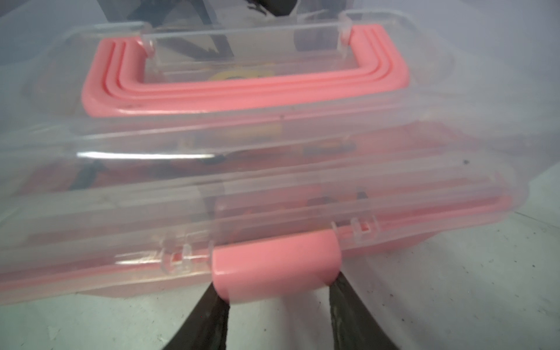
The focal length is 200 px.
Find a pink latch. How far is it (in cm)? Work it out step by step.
Location: (269, 267)
Opposite edges: (212, 277), (341, 256)
Size in the image = sqrt((341 - 212)^2 + (277 - 256)^2) = 131 px
True size ≈ 4.9 cm
Depth = focal length * true size / size in the image = 200 * 4.9 / 131 = 7.5 cm
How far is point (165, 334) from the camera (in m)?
0.127
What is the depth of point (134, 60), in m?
0.079
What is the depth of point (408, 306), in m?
0.139
